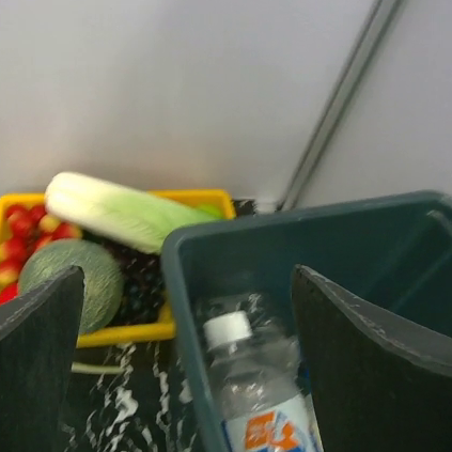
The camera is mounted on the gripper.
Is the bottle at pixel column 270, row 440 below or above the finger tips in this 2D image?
below
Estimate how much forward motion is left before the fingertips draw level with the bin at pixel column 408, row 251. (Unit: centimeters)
15.4 centimeters
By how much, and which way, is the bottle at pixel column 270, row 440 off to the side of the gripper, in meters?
right 0.046 meters
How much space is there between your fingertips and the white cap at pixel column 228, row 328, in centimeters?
14.2 centimeters
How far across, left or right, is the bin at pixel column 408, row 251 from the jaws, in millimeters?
right 208 millimeters
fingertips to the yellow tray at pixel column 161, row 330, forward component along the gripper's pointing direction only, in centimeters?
16.7 centimeters
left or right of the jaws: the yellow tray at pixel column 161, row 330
left
